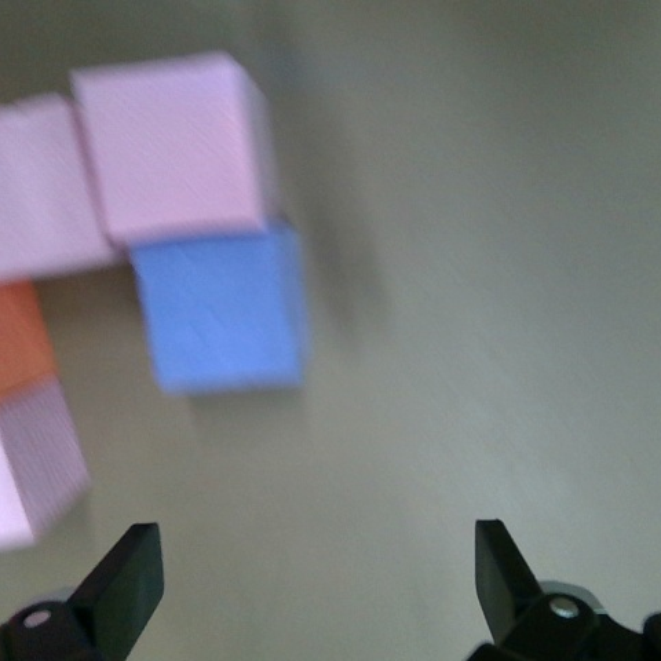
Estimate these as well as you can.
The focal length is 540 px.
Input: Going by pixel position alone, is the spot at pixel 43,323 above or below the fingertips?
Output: Above.
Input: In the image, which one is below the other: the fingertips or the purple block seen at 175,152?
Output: The fingertips.
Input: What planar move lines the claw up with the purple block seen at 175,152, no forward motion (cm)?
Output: Left by 6 centimetres, up by 12 centimetres.
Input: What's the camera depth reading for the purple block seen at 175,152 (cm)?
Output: ~20 centimetres.
